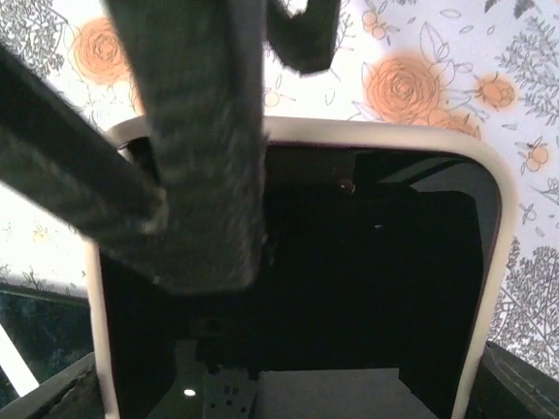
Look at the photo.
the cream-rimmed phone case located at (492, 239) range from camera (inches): 2.8
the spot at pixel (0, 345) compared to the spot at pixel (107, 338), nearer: spot at pixel (107, 338)
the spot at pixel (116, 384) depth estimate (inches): 3.1
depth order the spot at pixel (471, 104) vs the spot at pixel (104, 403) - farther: spot at pixel (471, 104)
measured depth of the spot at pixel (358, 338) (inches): 3.1
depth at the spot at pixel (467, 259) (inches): 2.9
